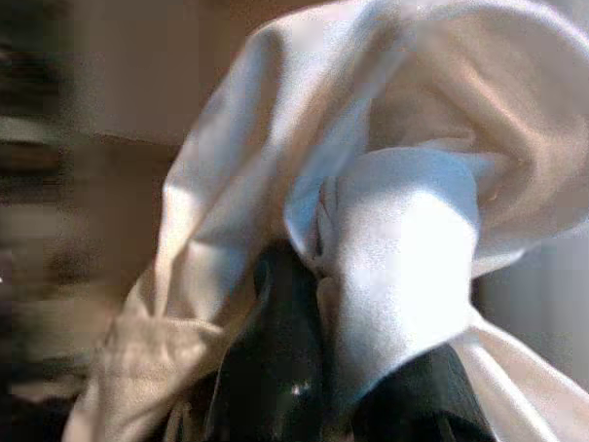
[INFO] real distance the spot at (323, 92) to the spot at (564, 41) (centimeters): 4
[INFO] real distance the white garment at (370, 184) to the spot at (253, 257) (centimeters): 4
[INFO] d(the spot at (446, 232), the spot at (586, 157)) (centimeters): 3
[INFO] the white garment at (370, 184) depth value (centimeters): 7
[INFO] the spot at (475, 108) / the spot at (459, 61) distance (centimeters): 1
